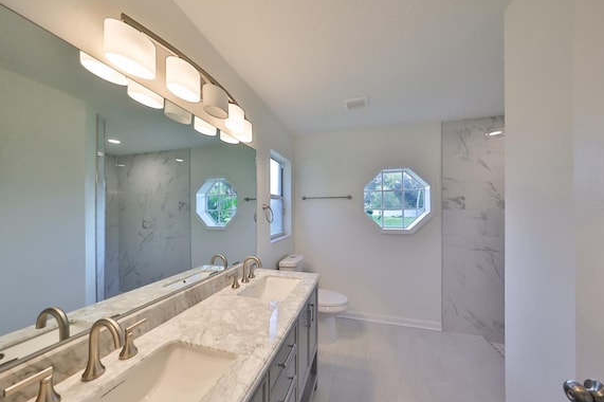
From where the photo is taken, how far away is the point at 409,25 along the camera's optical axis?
1.29 m

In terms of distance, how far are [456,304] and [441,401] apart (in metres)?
1.19

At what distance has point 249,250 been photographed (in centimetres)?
180

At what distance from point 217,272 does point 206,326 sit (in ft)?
1.70

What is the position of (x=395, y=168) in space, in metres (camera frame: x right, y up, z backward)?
(1.11, 0.38, -2.71)

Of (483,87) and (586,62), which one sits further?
(483,87)

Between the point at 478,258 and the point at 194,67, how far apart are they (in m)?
3.09

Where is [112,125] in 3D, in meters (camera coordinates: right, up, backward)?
(-0.79, 0.31, -0.90)

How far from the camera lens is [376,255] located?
8.94 ft

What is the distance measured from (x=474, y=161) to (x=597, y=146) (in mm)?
2332

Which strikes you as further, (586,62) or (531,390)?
(531,390)

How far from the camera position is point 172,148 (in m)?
1.20

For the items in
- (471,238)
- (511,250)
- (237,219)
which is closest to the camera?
(511,250)

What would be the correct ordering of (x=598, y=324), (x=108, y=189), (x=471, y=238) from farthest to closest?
(x=471, y=238) > (x=108, y=189) > (x=598, y=324)

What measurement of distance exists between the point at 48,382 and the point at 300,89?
2.08 metres

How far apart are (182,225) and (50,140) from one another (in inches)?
26.2

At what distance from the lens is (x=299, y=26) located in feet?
4.21

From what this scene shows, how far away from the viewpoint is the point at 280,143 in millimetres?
2561

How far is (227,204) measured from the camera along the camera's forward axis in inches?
63.0

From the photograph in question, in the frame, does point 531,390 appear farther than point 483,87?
No

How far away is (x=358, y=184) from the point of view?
2.81m

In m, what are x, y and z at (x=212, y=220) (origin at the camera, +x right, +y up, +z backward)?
(-0.60, -0.13, -1.44)

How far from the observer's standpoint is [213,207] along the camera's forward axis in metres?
1.47
